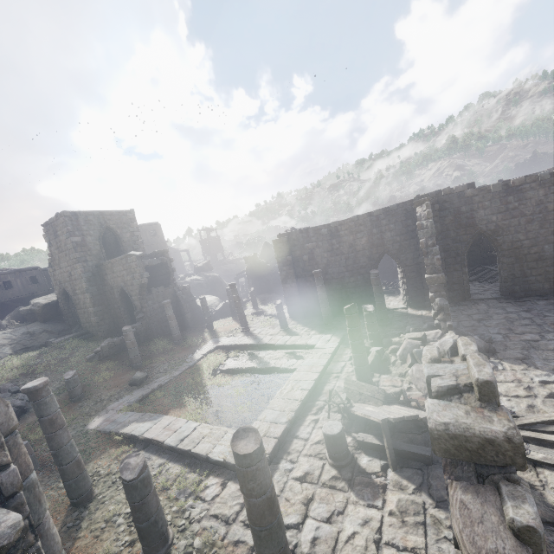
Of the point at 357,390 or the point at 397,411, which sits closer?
the point at 397,411

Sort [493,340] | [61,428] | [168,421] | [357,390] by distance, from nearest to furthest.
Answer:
[61,428] → [357,390] → [168,421] → [493,340]

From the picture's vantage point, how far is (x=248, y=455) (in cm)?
418

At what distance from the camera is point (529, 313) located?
44.9 feet

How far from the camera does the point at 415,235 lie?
57.3 ft

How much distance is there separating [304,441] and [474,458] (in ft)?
22.9

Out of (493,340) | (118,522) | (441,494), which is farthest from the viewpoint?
(493,340)

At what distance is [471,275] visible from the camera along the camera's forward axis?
22.0m

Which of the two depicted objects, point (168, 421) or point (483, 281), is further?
point (483, 281)

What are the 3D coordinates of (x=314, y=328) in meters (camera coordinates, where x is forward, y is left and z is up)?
(19.03, -2.59, -3.54)

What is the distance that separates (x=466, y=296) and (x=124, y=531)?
19.0 m

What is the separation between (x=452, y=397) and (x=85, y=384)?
1838cm

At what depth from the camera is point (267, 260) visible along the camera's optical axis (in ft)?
136

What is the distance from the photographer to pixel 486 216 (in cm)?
1564

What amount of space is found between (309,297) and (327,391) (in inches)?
439

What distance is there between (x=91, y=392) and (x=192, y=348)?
20.7ft

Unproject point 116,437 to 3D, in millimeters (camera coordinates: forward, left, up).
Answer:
(10734, 6223, -6223)

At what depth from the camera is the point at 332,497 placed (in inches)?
264

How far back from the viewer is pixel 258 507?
424 cm

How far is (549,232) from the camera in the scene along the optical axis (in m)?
14.6

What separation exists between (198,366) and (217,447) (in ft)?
28.3

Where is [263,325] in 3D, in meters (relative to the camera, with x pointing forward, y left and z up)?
(22.25, 1.08, -3.93)
